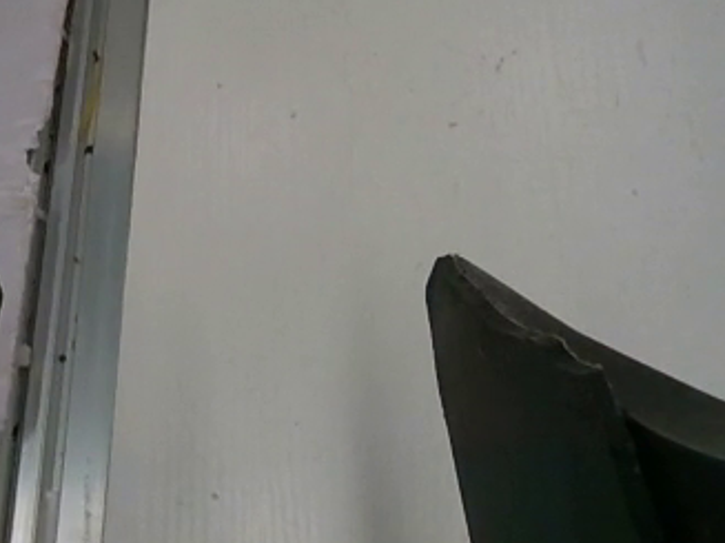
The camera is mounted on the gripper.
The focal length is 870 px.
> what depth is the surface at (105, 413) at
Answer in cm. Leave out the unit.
32.5
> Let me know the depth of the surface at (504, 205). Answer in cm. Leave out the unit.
33.6
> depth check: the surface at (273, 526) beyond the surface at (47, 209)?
No.
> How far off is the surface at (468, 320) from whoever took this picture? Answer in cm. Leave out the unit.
13.1
